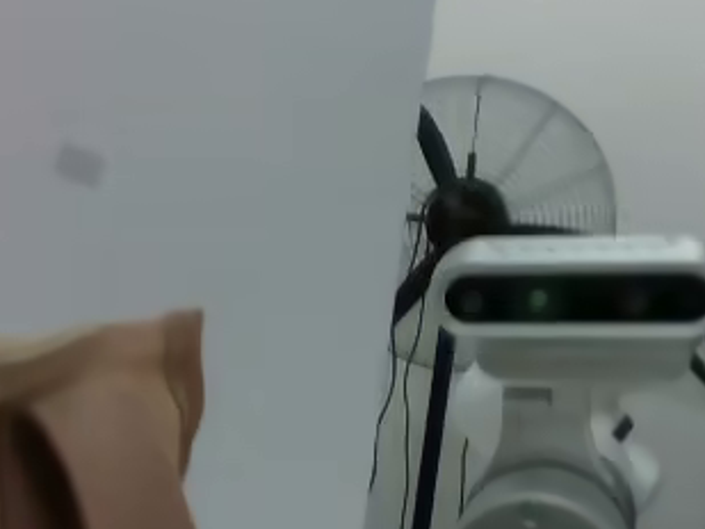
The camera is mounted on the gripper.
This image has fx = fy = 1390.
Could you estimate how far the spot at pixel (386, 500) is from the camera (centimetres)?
253.6 cm
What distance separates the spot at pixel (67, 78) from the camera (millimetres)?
850 mm
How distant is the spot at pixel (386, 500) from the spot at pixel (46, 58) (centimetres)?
179.4 cm
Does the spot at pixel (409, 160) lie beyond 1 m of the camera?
No
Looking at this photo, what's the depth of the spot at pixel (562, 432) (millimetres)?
512 mm
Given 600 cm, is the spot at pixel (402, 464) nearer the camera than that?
Yes
